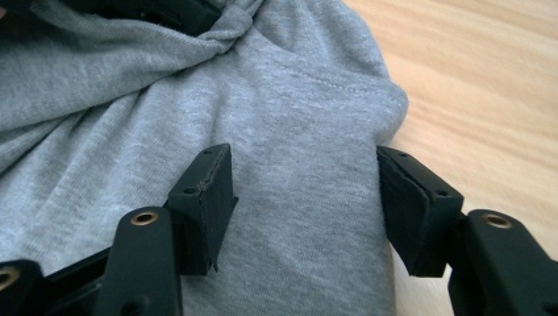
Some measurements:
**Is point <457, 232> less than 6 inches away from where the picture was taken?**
yes

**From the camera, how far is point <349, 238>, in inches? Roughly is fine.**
Looks like 3 inches.

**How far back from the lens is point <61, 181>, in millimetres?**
92 millimetres.

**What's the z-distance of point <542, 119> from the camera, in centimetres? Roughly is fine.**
I'd estimate 13 centimetres.

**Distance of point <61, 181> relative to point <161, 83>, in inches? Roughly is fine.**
That's roughly 2 inches.

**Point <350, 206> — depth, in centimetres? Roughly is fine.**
Point <350, 206> sits about 8 centimetres away.

